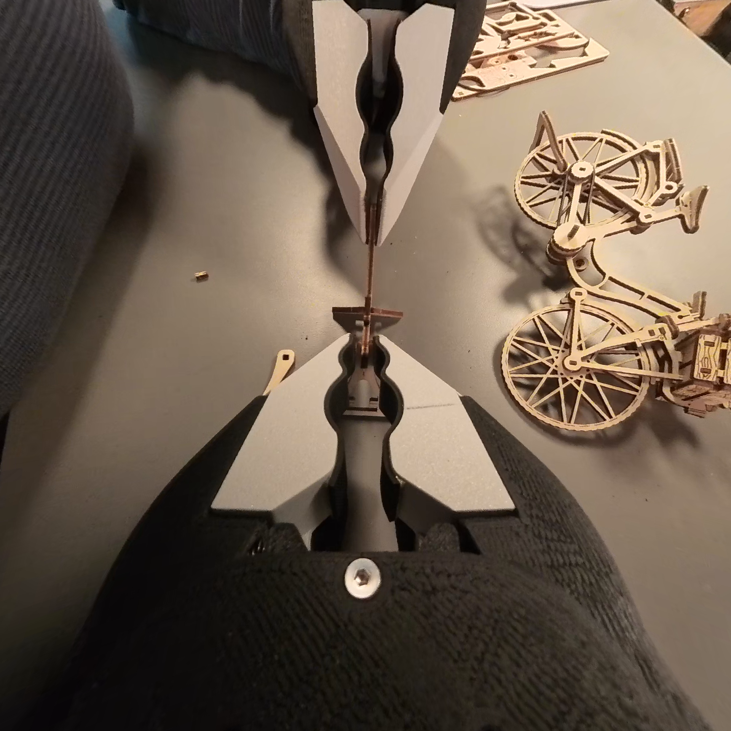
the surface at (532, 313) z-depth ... 18.0 cm
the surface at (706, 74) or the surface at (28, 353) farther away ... The surface at (706, 74)
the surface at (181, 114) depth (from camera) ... 23.5 cm
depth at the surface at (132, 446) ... 14.6 cm
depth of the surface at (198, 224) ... 19.6 cm
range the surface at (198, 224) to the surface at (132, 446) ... 13.8 cm
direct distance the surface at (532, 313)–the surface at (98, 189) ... 25.8 cm
